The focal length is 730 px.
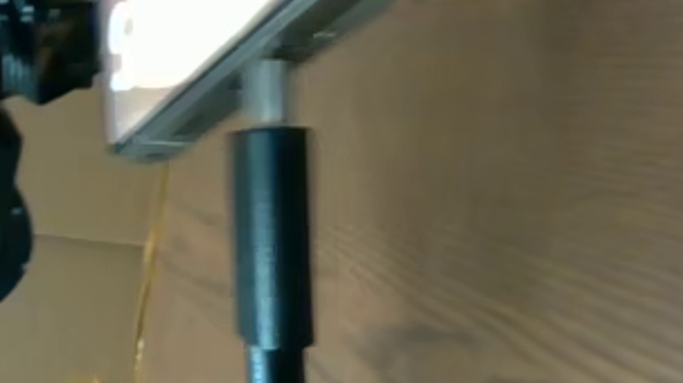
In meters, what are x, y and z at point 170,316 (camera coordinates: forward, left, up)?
(0.798, 0.192, -0.140)

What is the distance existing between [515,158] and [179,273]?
50.1 cm

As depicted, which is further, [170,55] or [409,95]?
[409,95]

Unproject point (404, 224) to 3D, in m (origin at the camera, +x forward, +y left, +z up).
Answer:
(0.438, -0.036, -0.020)

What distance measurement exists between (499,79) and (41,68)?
0.26m

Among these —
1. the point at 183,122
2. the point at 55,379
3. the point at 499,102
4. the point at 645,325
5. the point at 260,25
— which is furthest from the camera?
the point at 55,379

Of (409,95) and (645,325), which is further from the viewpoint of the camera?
(409,95)

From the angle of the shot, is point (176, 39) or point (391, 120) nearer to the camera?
point (176, 39)

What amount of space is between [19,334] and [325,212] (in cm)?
52.5

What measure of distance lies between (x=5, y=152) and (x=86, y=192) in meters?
0.68

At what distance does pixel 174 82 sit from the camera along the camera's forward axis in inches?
3.26

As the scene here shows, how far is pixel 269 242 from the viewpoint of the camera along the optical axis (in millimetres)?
80

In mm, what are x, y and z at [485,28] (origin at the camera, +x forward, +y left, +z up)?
(403, -74, 85)

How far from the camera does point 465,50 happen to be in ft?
1.36

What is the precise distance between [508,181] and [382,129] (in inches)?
4.84

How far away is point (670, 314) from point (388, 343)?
18.2cm

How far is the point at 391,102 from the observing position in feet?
1.54

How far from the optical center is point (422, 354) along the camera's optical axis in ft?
1.33

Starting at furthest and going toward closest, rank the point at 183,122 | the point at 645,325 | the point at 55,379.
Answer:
the point at 55,379 > the point at 645,325 > the point at 183,122

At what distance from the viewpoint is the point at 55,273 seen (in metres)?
0.85

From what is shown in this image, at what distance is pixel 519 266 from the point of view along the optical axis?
354 mm

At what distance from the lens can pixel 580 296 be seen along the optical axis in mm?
322

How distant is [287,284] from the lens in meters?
0.08
